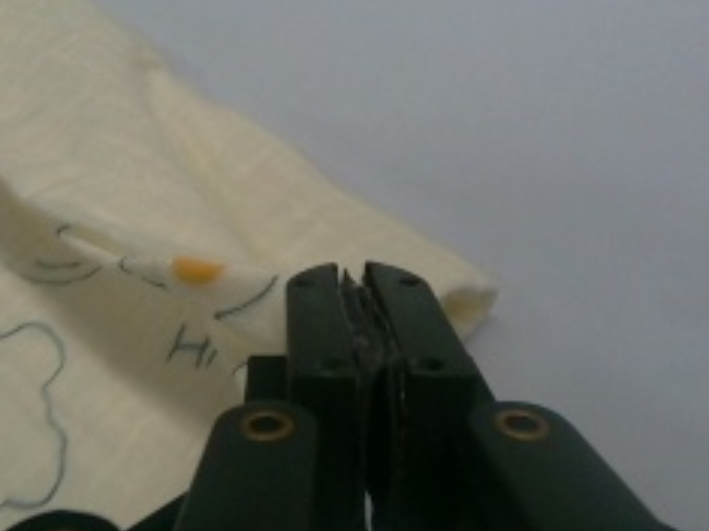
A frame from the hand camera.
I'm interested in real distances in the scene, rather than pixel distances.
Input: How far are the spot at pixel 267,37 and the spot at pixel 541,230 from each other? A rough figure will do. Don't use digits.
Output: twelve centimetres
Input: What's the 3D distance the spot at pixel 348,360 to the spot at pixel 589,64? A rough figure will do. Don't use digits.
Output: sixteen centimetres
Input: Range to the spot at pixel 408,176? A rough figure will do. Don't use digits.
Output: nineteen centimetres
